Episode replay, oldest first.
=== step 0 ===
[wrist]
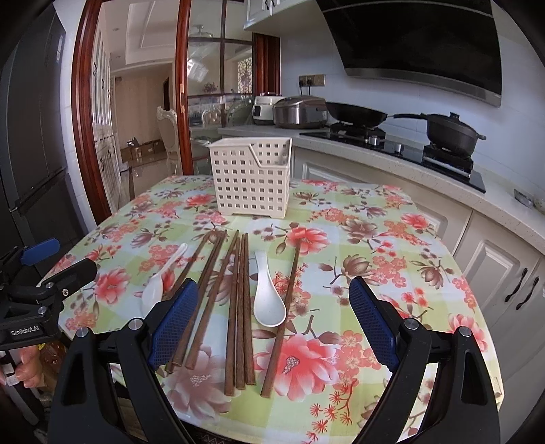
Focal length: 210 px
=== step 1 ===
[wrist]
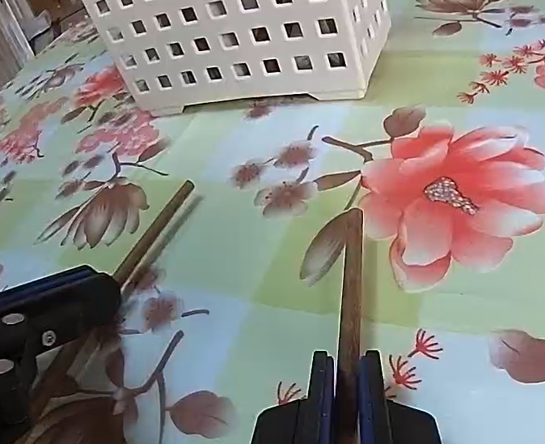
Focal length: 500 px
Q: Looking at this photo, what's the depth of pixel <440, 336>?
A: About 0.138 m from the camera.
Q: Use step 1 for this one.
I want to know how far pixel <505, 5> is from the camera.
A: 0.274 m, roughly.
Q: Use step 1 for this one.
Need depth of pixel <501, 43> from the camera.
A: Somewhere near 0.240 m.
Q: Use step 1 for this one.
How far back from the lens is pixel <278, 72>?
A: It's about 0.241 m away.
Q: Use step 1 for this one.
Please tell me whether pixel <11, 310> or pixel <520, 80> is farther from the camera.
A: Pixel <520, 80> lies farther out.
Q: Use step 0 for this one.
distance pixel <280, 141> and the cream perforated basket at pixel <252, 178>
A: approx 0.105 m
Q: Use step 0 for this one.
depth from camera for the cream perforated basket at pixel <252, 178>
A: 0.380 m, roughly.
